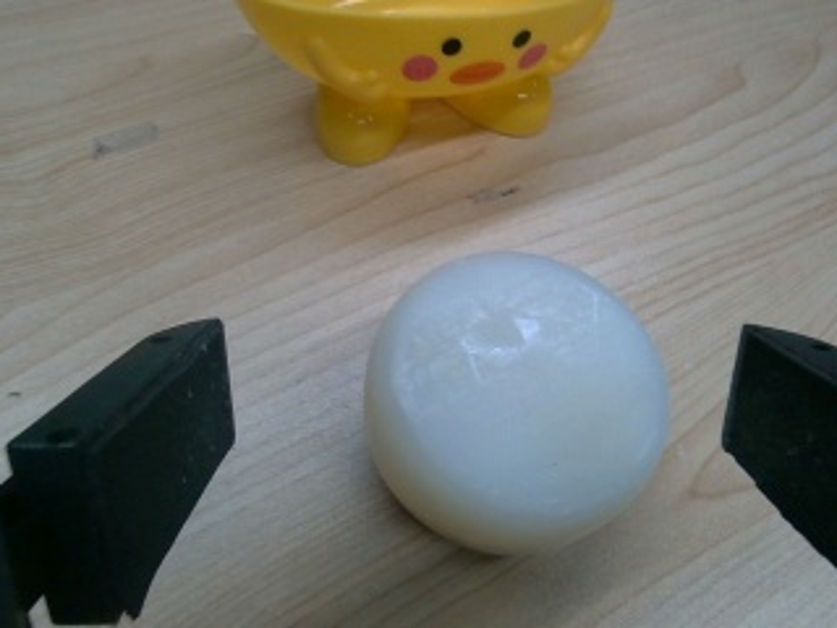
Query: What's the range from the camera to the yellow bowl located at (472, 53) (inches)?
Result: around 6.2 inches
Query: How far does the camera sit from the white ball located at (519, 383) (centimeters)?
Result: around 11.4 centimeters
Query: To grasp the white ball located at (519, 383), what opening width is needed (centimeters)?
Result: around 6.3 centimeters
